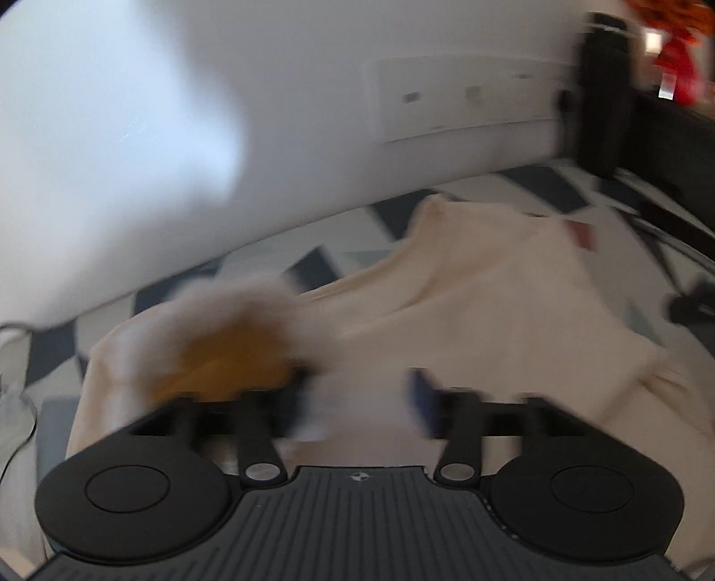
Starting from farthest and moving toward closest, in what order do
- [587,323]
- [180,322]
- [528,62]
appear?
1. [528,62]
2. [587,323]
3. [180,322]

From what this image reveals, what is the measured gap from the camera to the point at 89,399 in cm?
16.9

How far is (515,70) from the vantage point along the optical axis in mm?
298

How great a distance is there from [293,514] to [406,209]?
0.311m

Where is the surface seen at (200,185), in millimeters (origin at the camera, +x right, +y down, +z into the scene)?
(-147, -101, 271)

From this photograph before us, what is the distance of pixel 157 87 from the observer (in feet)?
0.654

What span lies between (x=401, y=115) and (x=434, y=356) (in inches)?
9.58

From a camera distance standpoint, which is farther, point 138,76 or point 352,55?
point 352,55

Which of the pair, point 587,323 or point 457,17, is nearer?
point 587,323

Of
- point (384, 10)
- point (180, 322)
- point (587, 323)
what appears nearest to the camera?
point (180, 322)

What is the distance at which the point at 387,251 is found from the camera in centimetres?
28.3

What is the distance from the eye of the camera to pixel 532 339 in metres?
0.184

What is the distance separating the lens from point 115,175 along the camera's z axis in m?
0.227

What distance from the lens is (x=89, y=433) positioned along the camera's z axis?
6.30 inches

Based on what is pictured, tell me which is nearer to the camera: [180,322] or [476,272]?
[180,322]

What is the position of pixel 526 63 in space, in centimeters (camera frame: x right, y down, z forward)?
(20.3, -28.3, 29.5)

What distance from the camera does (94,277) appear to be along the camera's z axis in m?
0.269

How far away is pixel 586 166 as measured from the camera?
0.365 metres

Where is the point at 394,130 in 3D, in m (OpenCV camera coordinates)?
(0.035, -0.167, 0.308)

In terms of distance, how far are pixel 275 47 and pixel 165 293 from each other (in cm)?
24.8

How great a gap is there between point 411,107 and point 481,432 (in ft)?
1.039

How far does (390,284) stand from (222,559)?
0.225 meters

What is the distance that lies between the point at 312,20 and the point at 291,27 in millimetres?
19
